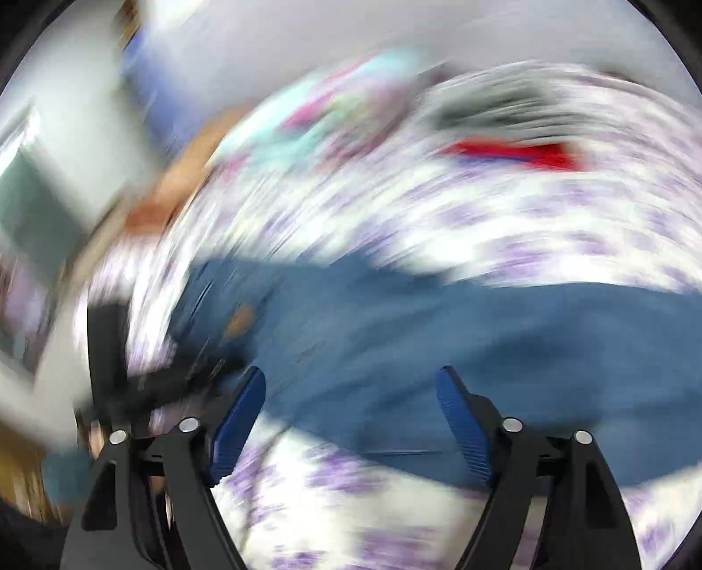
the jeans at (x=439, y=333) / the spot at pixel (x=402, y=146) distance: 34.3 cm
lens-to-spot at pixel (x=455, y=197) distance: 31.0 cm
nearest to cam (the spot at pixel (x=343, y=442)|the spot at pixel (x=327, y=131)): the spot at pixel (x=343, y=442)
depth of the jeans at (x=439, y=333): 20.9 cm
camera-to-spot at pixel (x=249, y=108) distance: 75.2 cm
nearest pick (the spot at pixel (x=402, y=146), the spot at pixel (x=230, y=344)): the spot at pixel (x=230, y=344)
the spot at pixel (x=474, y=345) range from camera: 19.2 cm
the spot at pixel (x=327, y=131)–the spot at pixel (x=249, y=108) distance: 58.8 cm
